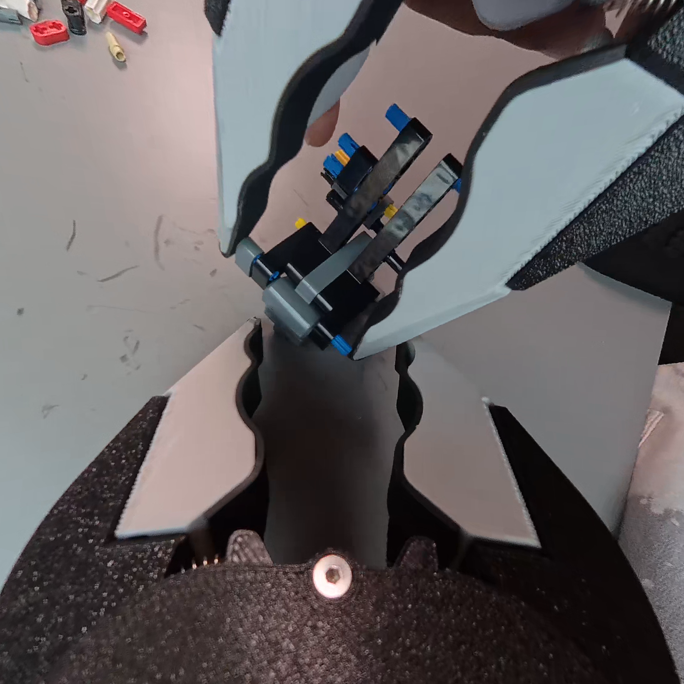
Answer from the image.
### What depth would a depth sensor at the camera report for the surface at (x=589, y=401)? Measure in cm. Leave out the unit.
20.5

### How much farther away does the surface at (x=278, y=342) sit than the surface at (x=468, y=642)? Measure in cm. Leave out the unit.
11.2

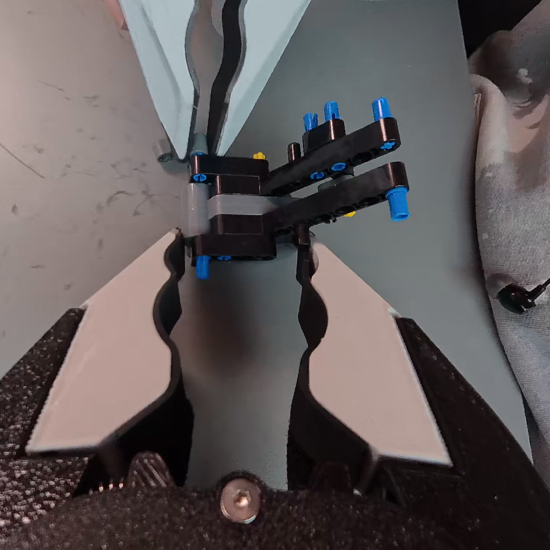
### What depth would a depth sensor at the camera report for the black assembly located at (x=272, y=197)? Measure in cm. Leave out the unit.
13.6

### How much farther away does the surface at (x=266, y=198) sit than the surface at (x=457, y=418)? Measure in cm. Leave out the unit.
6.3

